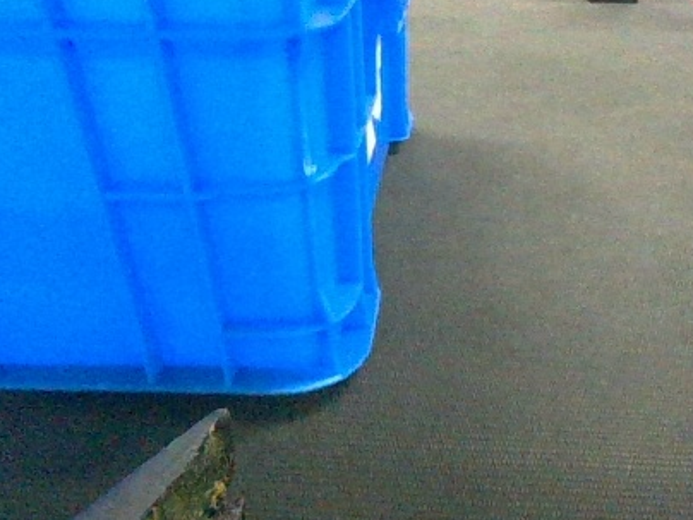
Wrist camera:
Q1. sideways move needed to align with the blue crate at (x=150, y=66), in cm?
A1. 9.8 centimeters left.

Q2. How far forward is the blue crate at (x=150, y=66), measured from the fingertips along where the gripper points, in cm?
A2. Something like 12.6 centimeters.

